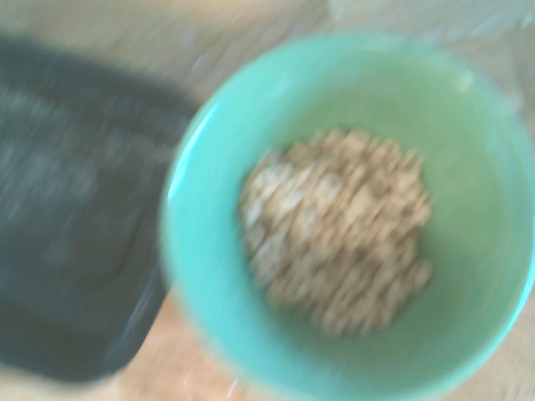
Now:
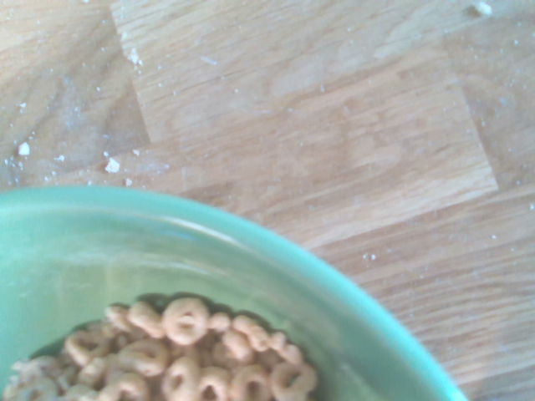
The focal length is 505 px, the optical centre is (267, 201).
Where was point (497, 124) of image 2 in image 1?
[525, 78]
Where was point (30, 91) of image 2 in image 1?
[273, 25]
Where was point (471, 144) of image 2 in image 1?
[511, 86]
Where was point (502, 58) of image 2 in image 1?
[530, 48]
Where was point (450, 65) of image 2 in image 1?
[505, 47]
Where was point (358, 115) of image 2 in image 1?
[455, 64]
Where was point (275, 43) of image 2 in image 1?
[415, 21]
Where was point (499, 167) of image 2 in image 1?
[524, 99]
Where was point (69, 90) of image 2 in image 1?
[296, 28]
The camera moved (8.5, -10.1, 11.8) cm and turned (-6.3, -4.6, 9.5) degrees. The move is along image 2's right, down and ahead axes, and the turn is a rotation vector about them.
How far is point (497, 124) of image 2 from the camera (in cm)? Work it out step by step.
Same point in image 1: (525, 78)
Lens distortion: small
Without the rotation = (525, 78) rotated by (6.3, 4.6, -9.5) degrees = (559, -38)
Parallax in y = -38 − 124 = -162 px
Pixels from centre = -38 − 201 = -239 px
Depth = (focal length × move down − pixels from centre × move ahead) ÷ parallax = (505 × (-10.1) − (-239) × 11.8) ÷ (-162) = (-5100.5 − (-2820.2)) ÷ (-162) = -2280.3 ÷ (-162) = 14.1 cm
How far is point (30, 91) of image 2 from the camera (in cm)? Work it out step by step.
Same point in image 1: (273, 25)
Lens distortion: small
Without the rotation = (273, 25) rotated by (6.3, 4.6, -9.5) degrees = (279, -42)
Parallax in x = 279 − 30 = 249 px
Pixels from centre = 279 − 267 = 12 px
Depth = (focal length × move right − pixels from centre × move ahead) ÷ parallax = (505 × 8.5 − 12 × 11.8) ÷ 249 = (4292.5 − 141.6) ÷ 249 = 4150.9 ÷ 249 = 16.7 cm
